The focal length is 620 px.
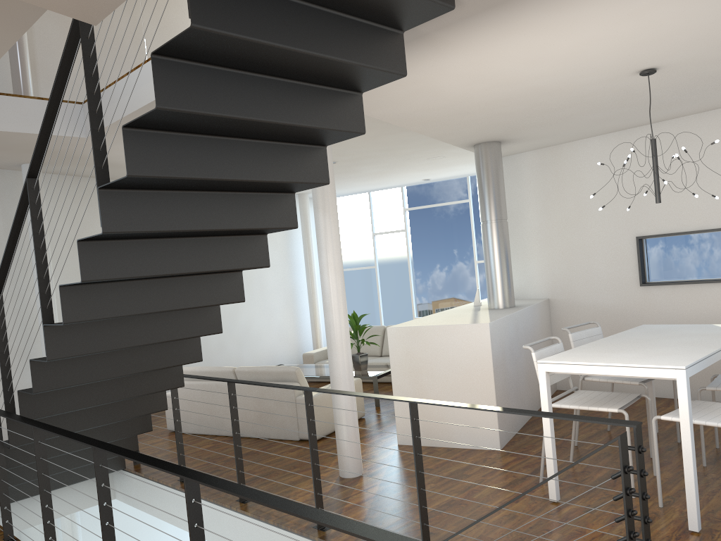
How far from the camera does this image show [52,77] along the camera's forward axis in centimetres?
576

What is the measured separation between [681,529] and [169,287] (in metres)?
2.57

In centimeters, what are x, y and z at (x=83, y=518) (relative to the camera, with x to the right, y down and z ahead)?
(-251, 210, 566)

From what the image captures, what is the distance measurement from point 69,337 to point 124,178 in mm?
1111

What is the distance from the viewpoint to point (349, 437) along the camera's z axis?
3840 millimetres

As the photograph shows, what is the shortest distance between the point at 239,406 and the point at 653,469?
10.0 feet

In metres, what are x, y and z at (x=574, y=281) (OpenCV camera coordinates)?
(1.89, -0.05, 5.51)

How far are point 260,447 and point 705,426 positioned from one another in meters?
3.14

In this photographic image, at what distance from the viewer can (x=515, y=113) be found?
411cm

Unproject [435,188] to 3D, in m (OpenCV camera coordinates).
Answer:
(1.07, -1.40, 8.90)

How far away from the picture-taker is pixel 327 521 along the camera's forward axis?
1430 mm

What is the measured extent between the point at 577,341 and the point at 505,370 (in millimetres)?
532

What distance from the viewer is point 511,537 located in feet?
9.28

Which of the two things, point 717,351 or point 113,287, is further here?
point 717,351

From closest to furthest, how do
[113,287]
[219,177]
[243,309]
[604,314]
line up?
1. [219,177]
2. [113,287]
3. [604,314]
4. [243,309]

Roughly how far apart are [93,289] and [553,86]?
2.67 meters

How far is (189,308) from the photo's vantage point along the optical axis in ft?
10.0

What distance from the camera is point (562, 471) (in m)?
2.01

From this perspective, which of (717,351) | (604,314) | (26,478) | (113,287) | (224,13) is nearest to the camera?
(224,13)

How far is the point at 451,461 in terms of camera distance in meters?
3.97

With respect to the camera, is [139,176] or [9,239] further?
[9,239]

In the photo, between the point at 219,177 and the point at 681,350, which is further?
the point at 681,350

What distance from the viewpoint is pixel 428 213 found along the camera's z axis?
29.5 ft
